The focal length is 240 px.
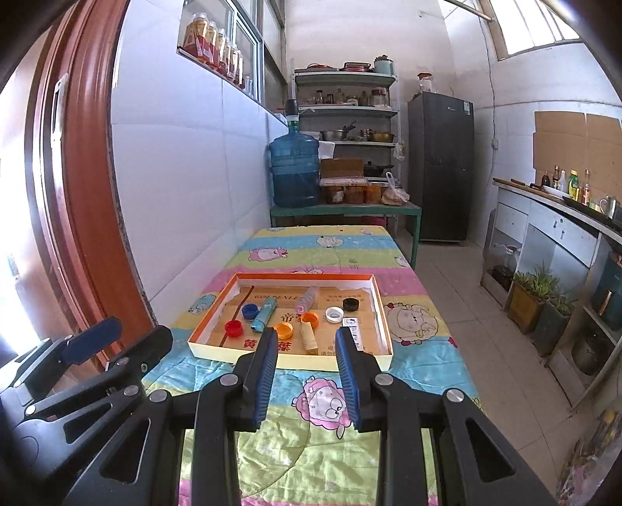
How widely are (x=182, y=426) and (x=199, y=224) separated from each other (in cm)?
53.4

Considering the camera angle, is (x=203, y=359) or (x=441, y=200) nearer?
(x=203, y=359)

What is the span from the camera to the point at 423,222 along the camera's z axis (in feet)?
6.775

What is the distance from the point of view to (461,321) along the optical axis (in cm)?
112.3

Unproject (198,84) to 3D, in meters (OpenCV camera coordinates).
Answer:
(-0.278, -0.469, 0.410)

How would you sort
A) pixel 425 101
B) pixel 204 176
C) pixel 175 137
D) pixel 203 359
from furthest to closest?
pixel 425 101 → pixel 204 176 → pixel 175 137 → pixel 203 359

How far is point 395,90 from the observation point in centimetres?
180.8

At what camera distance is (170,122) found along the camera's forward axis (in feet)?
1.152

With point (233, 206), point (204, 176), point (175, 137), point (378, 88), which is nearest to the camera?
point (175, 137)

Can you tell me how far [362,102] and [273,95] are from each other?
953 mm

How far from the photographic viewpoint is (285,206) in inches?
49.48

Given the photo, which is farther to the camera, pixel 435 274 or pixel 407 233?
pixel 407 233

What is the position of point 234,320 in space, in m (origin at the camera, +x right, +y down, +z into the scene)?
(-0.131, 0.085, 0.398)

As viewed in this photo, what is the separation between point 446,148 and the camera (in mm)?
1709

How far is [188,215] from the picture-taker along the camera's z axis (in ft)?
1.545

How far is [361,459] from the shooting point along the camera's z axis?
19.5 cm

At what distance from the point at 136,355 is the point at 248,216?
2.770 ft

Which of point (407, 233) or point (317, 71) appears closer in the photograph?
point (317, 71)

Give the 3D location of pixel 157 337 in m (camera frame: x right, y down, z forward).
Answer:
(-0.095, 0.040, 0.123)

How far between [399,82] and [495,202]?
5.207 ft

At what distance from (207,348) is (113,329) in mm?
197

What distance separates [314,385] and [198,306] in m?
0.307

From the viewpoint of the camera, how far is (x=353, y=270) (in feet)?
1.920
